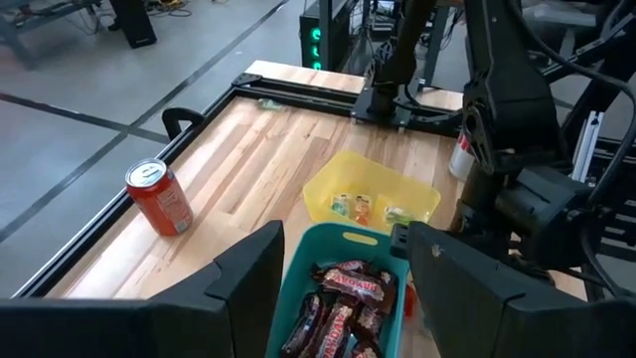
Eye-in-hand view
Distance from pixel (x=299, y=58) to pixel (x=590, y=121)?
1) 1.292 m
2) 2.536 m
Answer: 2
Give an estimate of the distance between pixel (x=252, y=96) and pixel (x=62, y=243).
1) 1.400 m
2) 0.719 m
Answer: 1
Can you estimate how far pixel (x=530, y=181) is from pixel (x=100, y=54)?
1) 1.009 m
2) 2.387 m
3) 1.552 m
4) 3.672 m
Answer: 4
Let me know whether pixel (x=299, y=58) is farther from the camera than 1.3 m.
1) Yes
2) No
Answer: 1
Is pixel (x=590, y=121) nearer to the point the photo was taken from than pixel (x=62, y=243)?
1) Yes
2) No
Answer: 1
